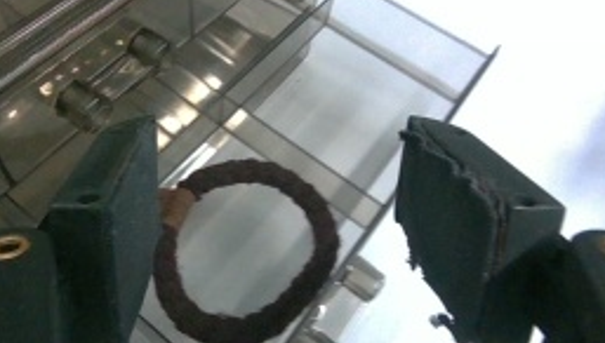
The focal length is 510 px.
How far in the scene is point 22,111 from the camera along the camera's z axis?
0.110m

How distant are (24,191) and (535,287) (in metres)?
0.116

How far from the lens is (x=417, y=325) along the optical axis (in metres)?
0.193

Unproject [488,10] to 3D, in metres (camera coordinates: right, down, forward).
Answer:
(0.102, -0.090, 0.295)

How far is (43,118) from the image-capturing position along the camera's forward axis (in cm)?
11.7

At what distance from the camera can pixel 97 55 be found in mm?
122

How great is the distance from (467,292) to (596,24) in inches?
10.57

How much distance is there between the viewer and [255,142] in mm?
225

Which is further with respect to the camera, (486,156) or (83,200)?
(486,156)

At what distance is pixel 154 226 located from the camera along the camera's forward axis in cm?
9.5

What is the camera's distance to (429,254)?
9.8 cm

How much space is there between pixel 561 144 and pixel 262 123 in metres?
0.136

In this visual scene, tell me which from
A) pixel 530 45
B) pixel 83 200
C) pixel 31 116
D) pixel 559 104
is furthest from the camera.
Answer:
pixel 530 45

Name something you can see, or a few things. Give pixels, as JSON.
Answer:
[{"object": "brown hair tie", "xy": [246, 252]}]

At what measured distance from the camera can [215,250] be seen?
0.648 ft

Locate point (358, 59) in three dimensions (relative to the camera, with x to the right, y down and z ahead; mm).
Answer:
(28, -57, 264)

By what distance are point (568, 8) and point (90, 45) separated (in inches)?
10.96

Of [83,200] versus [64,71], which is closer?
[83,200]
